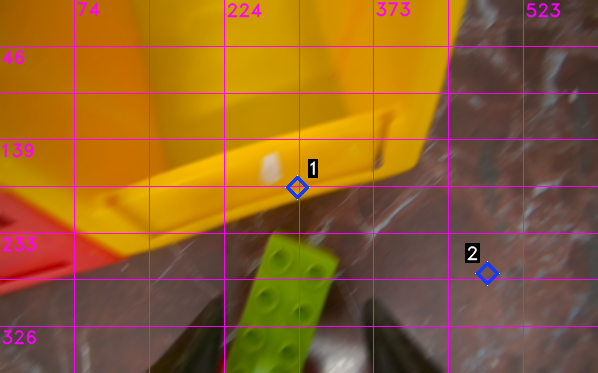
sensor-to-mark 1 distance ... 3.1 in
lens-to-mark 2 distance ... 4.2 in
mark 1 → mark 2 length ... 4.3 in
